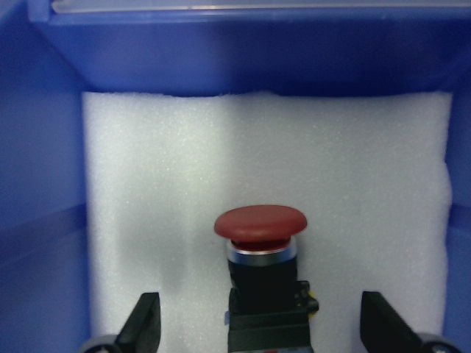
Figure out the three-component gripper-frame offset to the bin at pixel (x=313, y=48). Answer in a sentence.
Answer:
The gripper-frame move from the fingertips to the bin is 1.8 cm to the right, 11.1 cm up and 1.2 cm back.
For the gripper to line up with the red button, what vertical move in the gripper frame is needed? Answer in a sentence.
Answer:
In the wrist camera image, the vertical offset of the red button from the gripper's pointing line is 4.2 cm up.
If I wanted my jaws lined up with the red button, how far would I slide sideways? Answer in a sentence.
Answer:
Centering the tool tip on the red button calls for a sideways translation of 0.3 cm to the left.
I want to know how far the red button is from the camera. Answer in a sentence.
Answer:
The distance between the lens and the red button is 13.0 cm.
